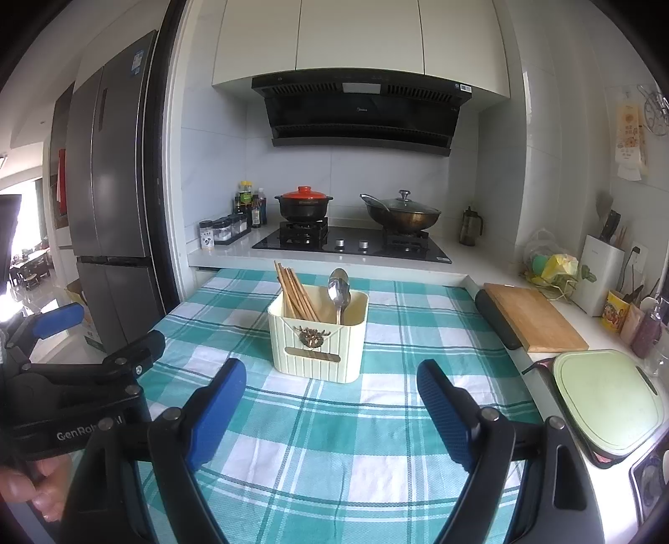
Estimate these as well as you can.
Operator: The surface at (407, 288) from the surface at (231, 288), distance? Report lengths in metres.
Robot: Approximately 0.555 metres
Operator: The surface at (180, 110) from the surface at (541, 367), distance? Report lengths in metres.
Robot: Approximately 1.275 metres
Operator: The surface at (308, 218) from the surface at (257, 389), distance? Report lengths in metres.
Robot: Approximately 0.797 metres
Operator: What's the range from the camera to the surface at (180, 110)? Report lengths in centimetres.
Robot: Approximately 64.6 centimetres
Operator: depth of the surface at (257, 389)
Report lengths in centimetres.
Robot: Approximately 41.6 centimetres
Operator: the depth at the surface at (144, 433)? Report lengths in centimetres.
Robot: Approximately 6.4 centimetres
